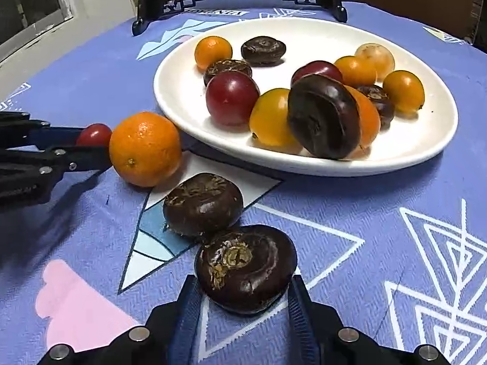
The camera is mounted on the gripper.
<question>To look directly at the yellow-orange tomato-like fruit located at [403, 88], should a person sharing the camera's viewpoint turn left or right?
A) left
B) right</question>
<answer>B</answer>
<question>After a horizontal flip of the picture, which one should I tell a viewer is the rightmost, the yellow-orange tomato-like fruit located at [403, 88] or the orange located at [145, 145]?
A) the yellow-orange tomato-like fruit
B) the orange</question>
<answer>B</answer>
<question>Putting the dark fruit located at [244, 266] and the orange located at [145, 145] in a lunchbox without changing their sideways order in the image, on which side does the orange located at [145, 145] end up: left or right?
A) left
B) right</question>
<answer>A</answer>
